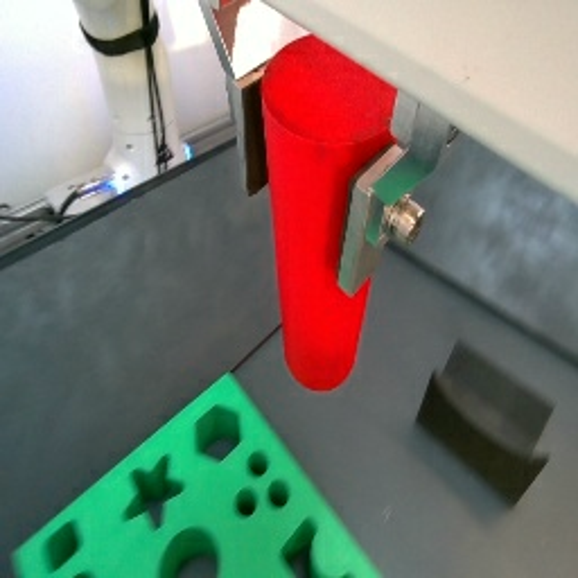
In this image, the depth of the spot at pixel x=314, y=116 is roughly 0.128 meters.
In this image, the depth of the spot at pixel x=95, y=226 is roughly 0.407 meters.
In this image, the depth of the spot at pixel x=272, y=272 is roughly 0.533 meters.
